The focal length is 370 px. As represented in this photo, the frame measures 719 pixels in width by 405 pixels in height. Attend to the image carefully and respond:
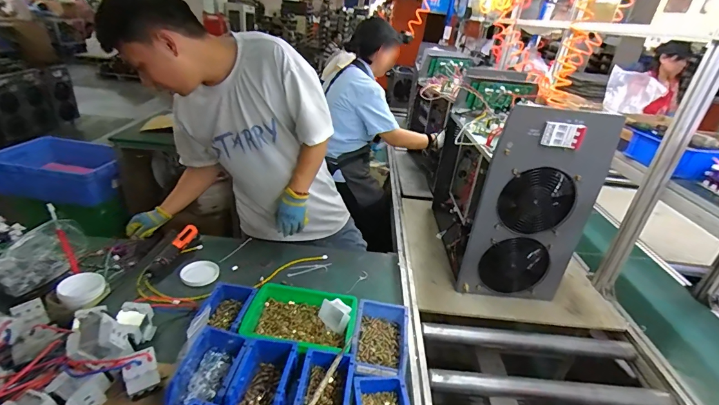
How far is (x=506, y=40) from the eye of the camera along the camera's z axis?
2.223m

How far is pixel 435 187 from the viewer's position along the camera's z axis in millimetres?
1551

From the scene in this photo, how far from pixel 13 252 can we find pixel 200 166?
54.2 centimetres

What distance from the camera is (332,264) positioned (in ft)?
3.837

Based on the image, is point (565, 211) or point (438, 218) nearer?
point (565, 211)

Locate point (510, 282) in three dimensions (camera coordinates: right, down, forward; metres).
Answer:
(0.451, 0.238, 1.097)

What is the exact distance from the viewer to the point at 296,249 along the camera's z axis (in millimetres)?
1206

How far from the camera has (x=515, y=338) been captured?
3.364ft

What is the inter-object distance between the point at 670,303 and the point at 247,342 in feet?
4.586

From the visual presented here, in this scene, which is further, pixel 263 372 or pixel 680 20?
pixel 680 20

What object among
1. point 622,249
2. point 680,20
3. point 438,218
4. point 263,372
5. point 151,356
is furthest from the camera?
point 438,218

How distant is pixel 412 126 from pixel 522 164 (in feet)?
4.326

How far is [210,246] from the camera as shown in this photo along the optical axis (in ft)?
3.924

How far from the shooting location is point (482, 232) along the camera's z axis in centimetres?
101.9

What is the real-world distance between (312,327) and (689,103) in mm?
1083

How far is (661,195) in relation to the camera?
1.030m

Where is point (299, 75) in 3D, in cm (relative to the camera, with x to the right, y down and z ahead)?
(-16.3, -34.9, 100.8)

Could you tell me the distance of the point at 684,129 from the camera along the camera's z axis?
36.83 inches

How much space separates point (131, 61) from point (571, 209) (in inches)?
47.60

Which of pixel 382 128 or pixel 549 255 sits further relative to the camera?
pixel 382 128

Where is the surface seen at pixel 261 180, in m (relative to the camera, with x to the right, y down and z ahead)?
(-0.330, -0.073, 1.241)

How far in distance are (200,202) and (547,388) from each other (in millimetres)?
1800

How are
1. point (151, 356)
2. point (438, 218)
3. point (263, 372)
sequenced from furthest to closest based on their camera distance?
point (438, 218), point (263, 372), point (151, 356)
